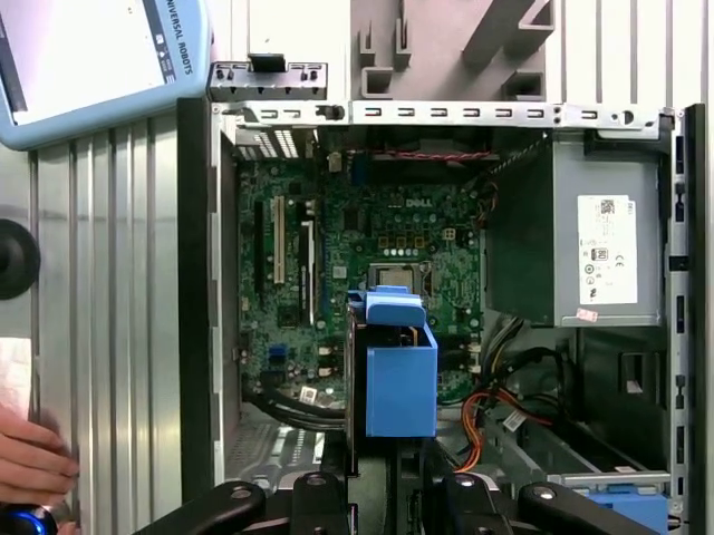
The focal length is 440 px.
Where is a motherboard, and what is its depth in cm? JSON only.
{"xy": [330, 251], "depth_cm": 44.5}
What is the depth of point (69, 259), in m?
0.451
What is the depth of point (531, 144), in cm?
34.3
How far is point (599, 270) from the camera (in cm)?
31.2
